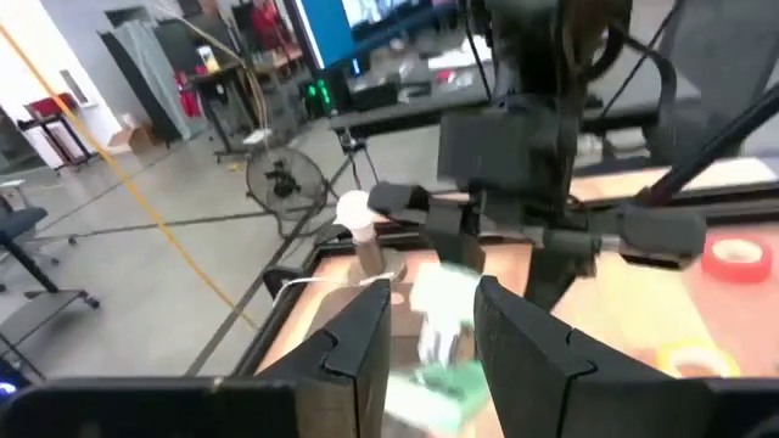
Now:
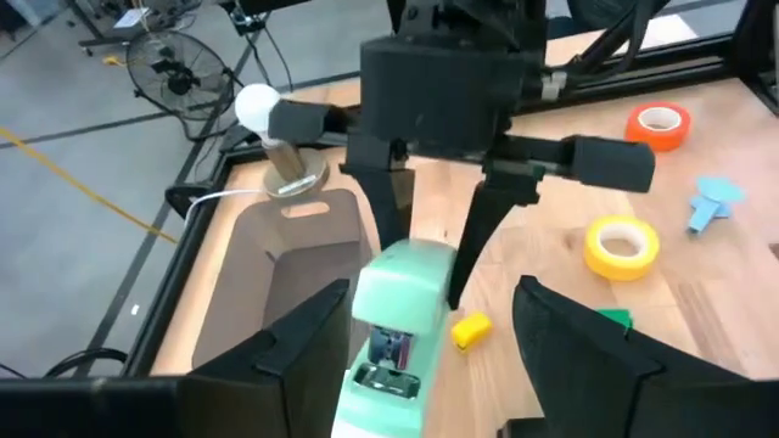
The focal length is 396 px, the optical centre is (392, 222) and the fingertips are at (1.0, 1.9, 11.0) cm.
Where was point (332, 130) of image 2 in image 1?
[416, 207]
